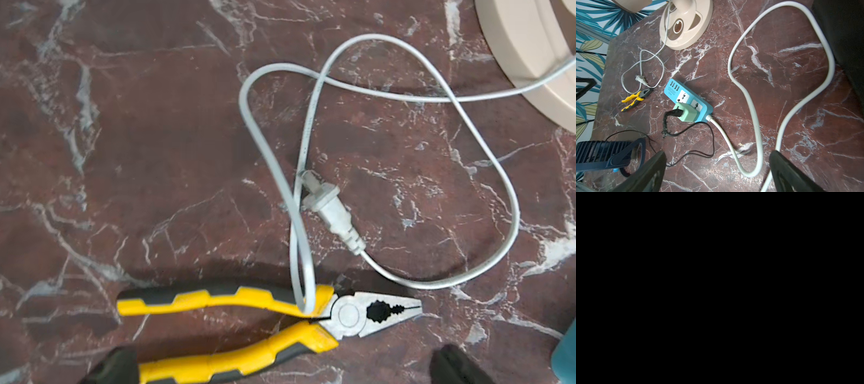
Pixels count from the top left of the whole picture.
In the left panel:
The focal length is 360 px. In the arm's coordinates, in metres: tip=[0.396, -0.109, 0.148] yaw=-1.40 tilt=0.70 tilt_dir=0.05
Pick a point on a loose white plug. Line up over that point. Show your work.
Loose white plug: at (327, 213)
Spot straight below the gripper: (261, 296)
Offset right in the image ≈ 0.037 m
Offset up in the image ≈ 0.044 m
Image right, in the arm's axes = (cos(yaw), sin(yaw)) = (cos(-1.40), sin(-1.40)) = (0.170, -0.985)
Image up, in the arm's axes = (-sin(yaw), cos(yaw)) = (0.985, 0.170)
Move = offset right × image right + offset up × image up = 0.037 × (0.170, -0.985) + 0.044 × (0.985, 0.170) = (0.050, -0.029) m
Goal = tip + move = (0.396, -0.109) + (0.050, -0.029) = (0.446, -0.138) m
Length of the move = √(0.050² + (-0.029)²) = 0.058 m
Lined up before the move (within 0.02 m)? 0.058 ≥ 0.02, so no
